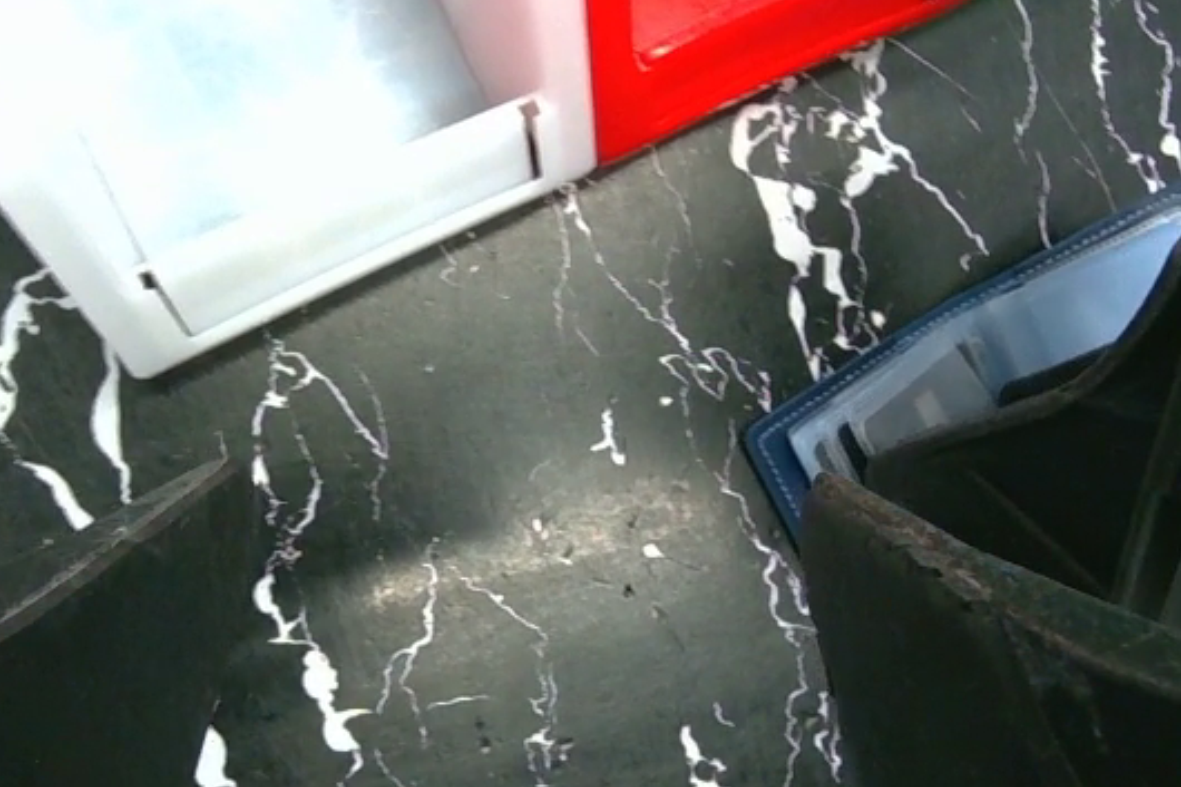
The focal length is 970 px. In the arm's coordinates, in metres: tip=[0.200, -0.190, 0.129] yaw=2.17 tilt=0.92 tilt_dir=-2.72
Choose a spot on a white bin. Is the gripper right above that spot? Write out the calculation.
White bin: at (259, 76)
Spot straight below the gripper: (426, 451)
Error right in the image ≈ -0.046 m
Error up in the image ≈ 0.098 m
Image right, in the arm's axes = (cos(yaw), sin(yaw)) = (cos(2.17), sin(2.17)) = (-0.564, 0.826)
Image up, in the arm's axes = (-sin(yaw), cos(yaw)) = (-0.826, -0.564)
Move = error right · image right + error up · image up = -0.046 · (-0.564, 0.826) + 0.098 · (-0.826, -0.564) = (-0.055, -0.093) m
Target = tip + move = (0.200, -0.190) + (-0.055, -0.093) = (0.145, -0.283) m
Length of the move = √((-0.055)² + (-0.093)²) = 0.108 m
Lined up (within 0.02 m)? 0.108 ≥ 0.02, so no
